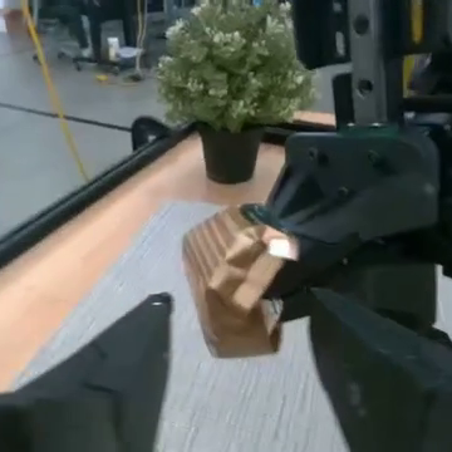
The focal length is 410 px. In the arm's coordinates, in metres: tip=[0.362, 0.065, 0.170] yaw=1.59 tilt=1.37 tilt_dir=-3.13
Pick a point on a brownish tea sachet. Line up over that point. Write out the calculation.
Brownish tea sachet: pixel (232, 291)
Where the gripper would land: (233, 334)
Offset right in the image ≈ 0.000 m
Offset up in the image ≈ 0.008 m
Image right, in the arm's axes = (cos(yaw), sin(yaw)) = (cos(1.59), sin(1.59)) = (-0.019, 1.000)
Image up, in the arm's axes = (-sin(yaw), cos(yaw)) = (-1.000, -0.019)
Move = offset right * image right + offset up * image up = 0.000 * (-0.019, 1.000) + 0.008 * (-1.000, -0.019) = (-0.008, 0.000) m
Goal = tip + move = (0.362, 0.065) + (-0.008, 0.000) = (0.354, 0.065) m
Distance to move = sqrt((-0.008)^2 + 0.000^2) = 0.008 m
Lined up to begin with (within 0.02 m)? 0.008 < 0.02, so yes
